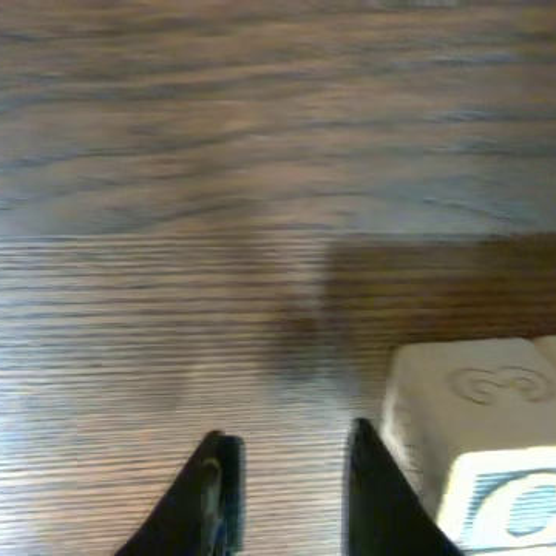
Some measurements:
**Work out how far the block at (x=510, y=450) is from the camera's viewpoint. [cm]**
About 8.1 centimeters

**Which horizontal and vertical shift centers the end effector on the block at (x=510, y=450)? [cm]**
3.9 centimeters right and 1.2 centimeters up

